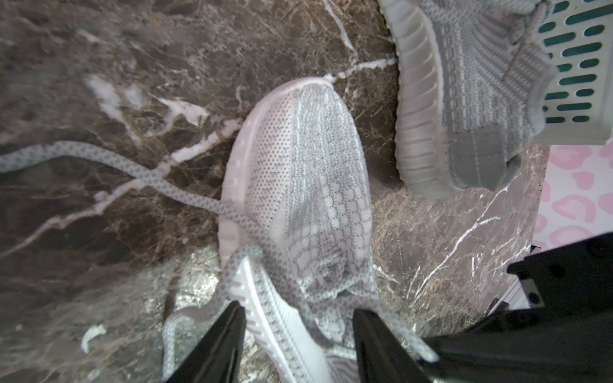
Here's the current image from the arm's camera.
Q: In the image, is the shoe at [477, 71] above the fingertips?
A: Yes
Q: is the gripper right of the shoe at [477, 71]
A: No
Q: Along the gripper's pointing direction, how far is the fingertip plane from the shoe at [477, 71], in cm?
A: ~7cm
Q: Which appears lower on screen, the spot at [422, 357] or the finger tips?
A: The spot at [422, 357]
